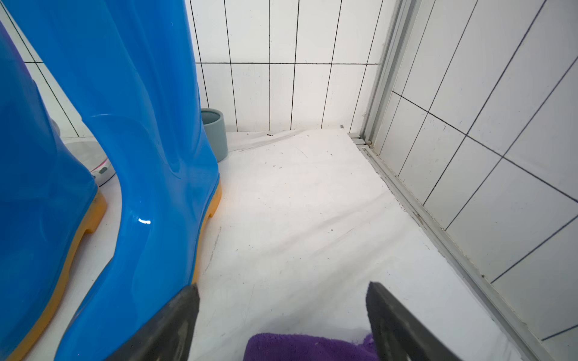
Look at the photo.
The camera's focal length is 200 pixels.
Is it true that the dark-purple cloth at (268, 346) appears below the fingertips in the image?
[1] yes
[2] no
1
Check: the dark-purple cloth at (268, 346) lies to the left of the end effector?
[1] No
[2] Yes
2
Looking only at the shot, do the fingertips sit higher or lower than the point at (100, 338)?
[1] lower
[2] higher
2
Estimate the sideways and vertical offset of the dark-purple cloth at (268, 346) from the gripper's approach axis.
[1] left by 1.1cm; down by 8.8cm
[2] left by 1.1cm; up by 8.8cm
1
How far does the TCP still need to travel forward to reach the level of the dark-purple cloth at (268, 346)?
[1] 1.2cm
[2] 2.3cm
2
